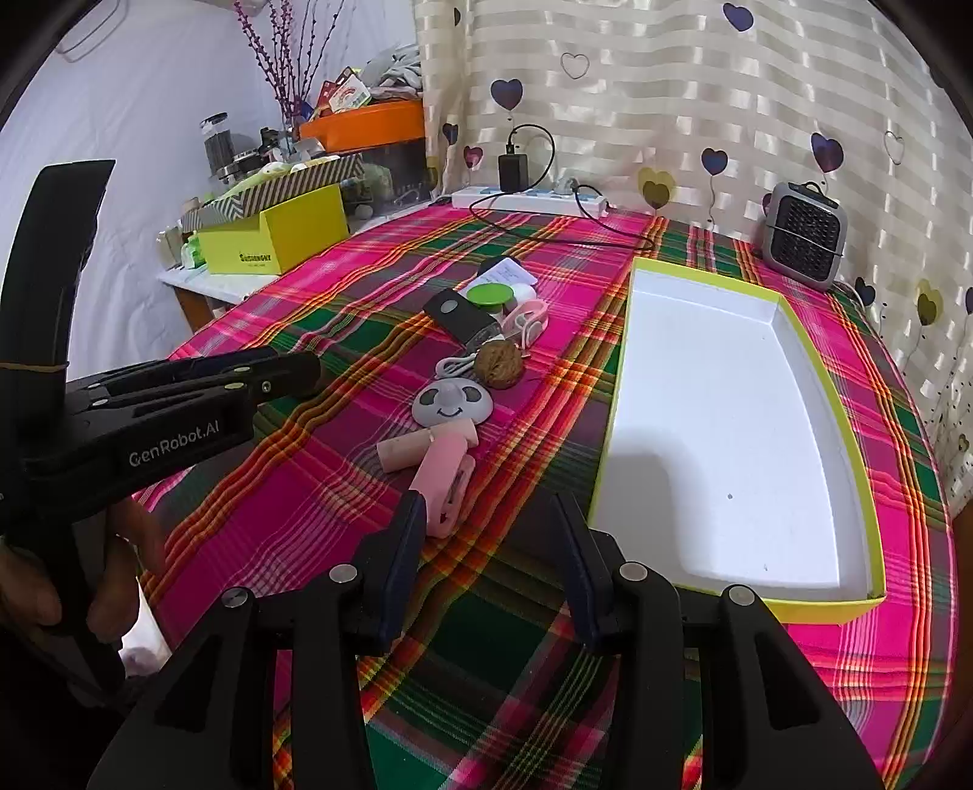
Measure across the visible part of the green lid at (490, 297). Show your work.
Actual size ≈ 3.3 cm
Opposite edges: (466, 297), (513, 297)
Apparent size = 513 - 466 = 47 px
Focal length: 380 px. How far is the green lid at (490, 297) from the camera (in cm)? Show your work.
Distance = focal length * actual size / apparent size = 380 * 3.3 / 47 = 26.7 cm
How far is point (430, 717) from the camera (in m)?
0.10
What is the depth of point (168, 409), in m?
0.08
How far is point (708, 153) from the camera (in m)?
0.39
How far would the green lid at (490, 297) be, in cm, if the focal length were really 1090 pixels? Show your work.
Distance = focal length * actual size / apparent size = 1090 * 3.3 / 47 = 76.5 cm
